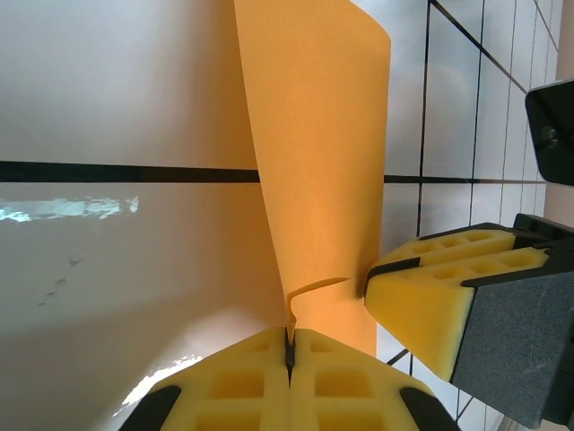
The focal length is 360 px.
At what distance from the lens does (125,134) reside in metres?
0.082

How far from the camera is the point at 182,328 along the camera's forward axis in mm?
97

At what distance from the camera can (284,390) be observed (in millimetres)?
63

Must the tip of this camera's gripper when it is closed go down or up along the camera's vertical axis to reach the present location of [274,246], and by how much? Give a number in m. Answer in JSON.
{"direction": "up", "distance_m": 0.025}

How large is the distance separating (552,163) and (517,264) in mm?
53

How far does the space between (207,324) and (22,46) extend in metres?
0.078

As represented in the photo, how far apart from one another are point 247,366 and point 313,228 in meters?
0.064

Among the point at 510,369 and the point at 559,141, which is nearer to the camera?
the point at 510,369

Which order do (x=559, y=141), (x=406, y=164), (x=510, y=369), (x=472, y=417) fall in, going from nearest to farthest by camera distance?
1. (x=510, y=369)
2. (x=559, y=141)
3. (x=406, y=164)
4. (x=472, y=417)

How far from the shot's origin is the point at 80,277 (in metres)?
0.077

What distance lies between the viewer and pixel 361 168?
14.6 centimetres

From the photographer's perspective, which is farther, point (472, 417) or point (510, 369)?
point (472, 417)

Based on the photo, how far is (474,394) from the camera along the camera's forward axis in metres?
0.119

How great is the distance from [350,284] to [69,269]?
101 mm

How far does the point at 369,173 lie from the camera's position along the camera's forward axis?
0.151 meters

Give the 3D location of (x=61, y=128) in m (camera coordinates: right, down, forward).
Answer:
(-0.046, -0.018, 0.072)

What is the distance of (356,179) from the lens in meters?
0.144

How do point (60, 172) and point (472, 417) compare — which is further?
point (472, 417)

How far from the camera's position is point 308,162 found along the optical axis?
0.401ft

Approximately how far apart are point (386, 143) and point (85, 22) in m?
0.123

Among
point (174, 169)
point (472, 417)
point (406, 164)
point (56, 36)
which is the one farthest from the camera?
point (472, 417)

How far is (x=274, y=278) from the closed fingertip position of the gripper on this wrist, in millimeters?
32

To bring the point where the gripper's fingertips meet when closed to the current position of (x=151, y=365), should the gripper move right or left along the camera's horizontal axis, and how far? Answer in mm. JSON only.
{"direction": "left", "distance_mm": 36}

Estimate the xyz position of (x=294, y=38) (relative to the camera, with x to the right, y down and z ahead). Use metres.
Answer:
(0.003, -0.058, 0.114)

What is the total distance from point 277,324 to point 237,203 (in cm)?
4.7

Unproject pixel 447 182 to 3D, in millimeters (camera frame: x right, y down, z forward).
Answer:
(108, -23, 236)

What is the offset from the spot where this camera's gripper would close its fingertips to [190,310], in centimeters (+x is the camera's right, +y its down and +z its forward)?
(-2.8, -0.8, 0.5)
